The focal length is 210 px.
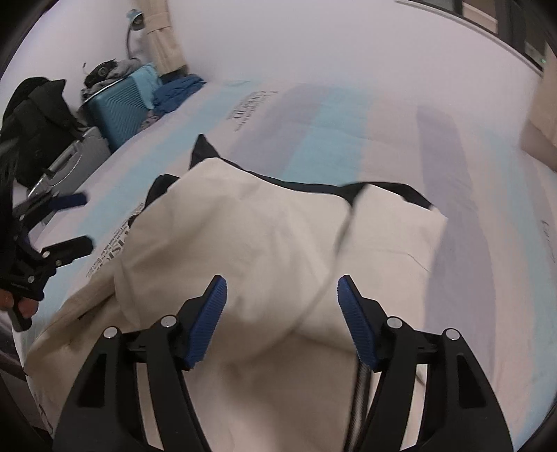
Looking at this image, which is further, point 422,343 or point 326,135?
point 326,135

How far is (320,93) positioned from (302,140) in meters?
0.273

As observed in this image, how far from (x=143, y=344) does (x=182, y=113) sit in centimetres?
82.0

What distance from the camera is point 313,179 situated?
1.277 feet

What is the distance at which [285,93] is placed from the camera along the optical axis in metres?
0.604

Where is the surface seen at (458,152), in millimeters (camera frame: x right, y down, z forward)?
(455, -192, 389)

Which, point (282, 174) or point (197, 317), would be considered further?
point (282, 174)

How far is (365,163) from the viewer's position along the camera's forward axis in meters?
0.402

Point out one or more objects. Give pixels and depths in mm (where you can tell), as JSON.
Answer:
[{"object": "cream jacket", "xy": [265, 243]}, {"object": "striped bedsheet", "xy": [348, 115], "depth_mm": 505}]

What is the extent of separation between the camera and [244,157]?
446mm

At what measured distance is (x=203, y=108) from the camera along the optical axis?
638 mm

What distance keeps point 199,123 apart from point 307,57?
0.450m

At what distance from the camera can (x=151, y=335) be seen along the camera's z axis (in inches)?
2.39

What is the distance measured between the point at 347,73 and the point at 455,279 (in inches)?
27.81

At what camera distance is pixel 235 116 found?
0.560 m

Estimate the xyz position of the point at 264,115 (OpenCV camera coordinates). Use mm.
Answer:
(-51, -313, 541)

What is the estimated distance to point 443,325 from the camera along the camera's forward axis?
193mm

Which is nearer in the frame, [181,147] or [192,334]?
[192,334]
